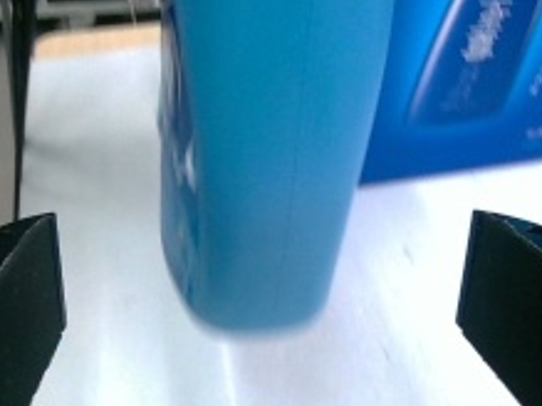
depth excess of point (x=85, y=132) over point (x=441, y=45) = 10 cm
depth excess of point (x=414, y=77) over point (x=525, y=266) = 21 cm
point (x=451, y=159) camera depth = 36 cm
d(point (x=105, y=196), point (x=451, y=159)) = 22 cm
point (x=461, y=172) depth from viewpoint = 37 cm
